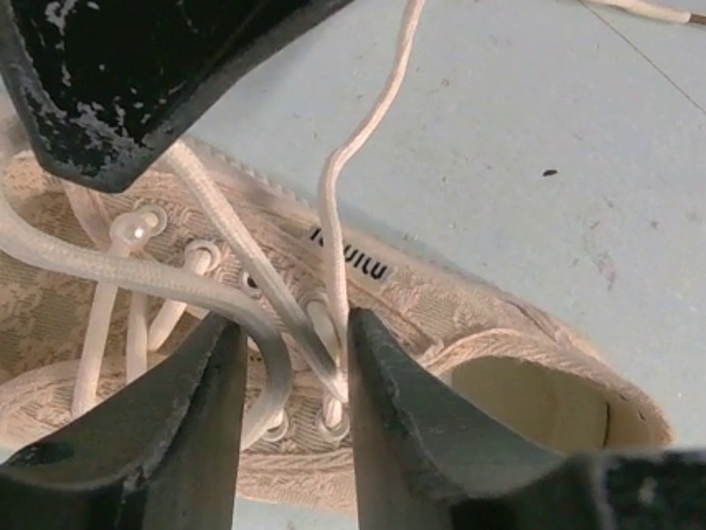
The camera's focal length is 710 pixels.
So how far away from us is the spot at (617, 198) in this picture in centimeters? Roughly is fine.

27 cm

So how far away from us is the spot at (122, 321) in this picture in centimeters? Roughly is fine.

17 cm

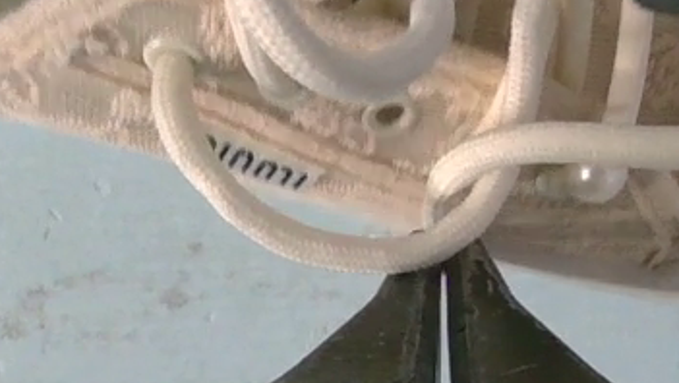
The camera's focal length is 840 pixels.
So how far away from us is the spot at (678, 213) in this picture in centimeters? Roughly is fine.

13 cm

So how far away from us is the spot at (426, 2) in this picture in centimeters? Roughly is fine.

11 cm

